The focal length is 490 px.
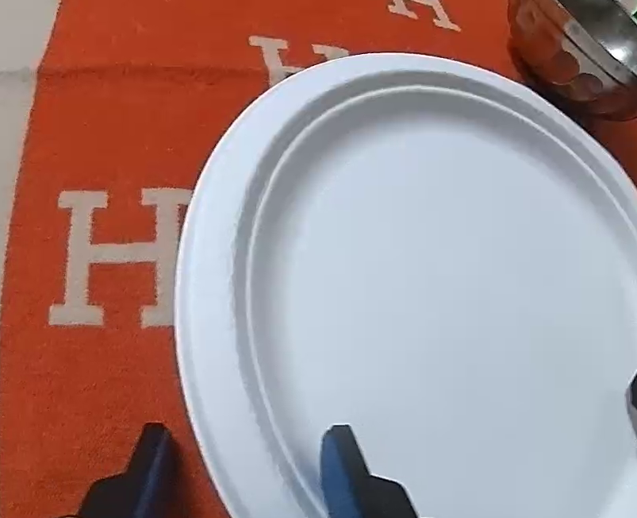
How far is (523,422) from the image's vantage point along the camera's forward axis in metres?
0.151

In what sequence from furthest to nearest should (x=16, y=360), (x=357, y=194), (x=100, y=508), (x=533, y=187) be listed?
(x=533, y=187) > (x=357, y=194) > (x=16, y=360) > (x=100, y=508)

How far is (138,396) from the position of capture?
0.392ft

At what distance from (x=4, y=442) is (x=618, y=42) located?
36.4cm

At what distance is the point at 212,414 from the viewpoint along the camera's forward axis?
0.350ft

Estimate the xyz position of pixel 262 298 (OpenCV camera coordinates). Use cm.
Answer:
(-1.5, 1.1, 13.4)

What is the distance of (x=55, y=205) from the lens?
0.135m

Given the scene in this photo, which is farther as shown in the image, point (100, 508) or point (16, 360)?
point (16, 360)

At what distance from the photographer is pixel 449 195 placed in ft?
0.587

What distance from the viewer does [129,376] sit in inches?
4.77

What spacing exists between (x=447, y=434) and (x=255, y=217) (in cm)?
8.7

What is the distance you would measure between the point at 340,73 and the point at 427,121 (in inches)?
1.65

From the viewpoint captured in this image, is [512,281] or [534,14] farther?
[534,14]

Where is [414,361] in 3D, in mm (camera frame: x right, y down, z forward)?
(30, 31, 146)

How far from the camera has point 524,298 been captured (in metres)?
0.172

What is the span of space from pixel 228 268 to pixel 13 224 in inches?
2.80

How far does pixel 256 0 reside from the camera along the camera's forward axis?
206 mm

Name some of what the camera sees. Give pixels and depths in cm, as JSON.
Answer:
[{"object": "large white plate", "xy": [440, 302], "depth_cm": 15.8}]
